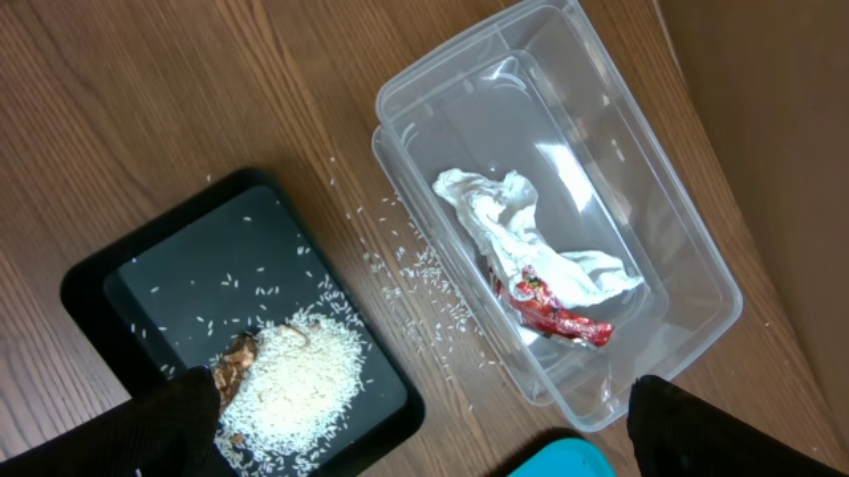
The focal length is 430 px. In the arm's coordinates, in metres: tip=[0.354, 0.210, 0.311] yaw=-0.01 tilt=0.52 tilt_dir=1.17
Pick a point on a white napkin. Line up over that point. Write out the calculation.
White napkin: pixel (494, 204)
Spot straight below the gripper: (352, 281)
Error right in the picture ≈ 0.113 m
Error up in the picture ≈ 0.069 m
Picture right, in the arm's axes = (cos(yaw), sin(yaw)) = (cos(-0.01), sin(-0.01)) = (1.000, -0.010)
Picture up, in the arm's axes = (-sin(yaw), cos(yaw)) = (0.010, 1.000)
Move = error right · picture right + error up · picture up = 0.113 · (1.000, -0.010) + 0.069 · (0.010, 1.000) = (0.114, 0.068) m
Target = tip + move = (0.354, 0.210) + (0.114, 0.068) = (0.468, 0.278) m
Length of the move = √(0.114² + 0.068²) = 0.133 m
Lined up before the move (within 0.02 m)? 0.133 ≥ 0.02, so no
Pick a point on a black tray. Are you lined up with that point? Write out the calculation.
Black tray: pixel (139, 290)
Spot straight below the gripper: (352, 281)
Error right in the picture ≈ -0.181 m
Error up in the picture ≈ -0.009 m
Picture right, in the arm's axes = (cos(yaw), sin(yaw)) = (cos(-0.01), sin(-0.01)) = (1.000, -0.010)
Picture up, in the arm's axes = (-sin(yaw), cos(yaw)) = (0.010, 1.000)
Move = error right · picture right + error up · picture up = -0.181 · (1.000, -0.010) + (-0.009) · (0.010, 1.000) = (-0.181, -0.007) m
Target = tip + move = (0.354, 0.210) + (-0.181, -0.007) = (0.173, 0.203) m
Length of the move = √((-0.181)² + (-0.007)²) = 0.181 m
Lined up (within 0.02 m)? 0.181 ≥ 0.02, so no
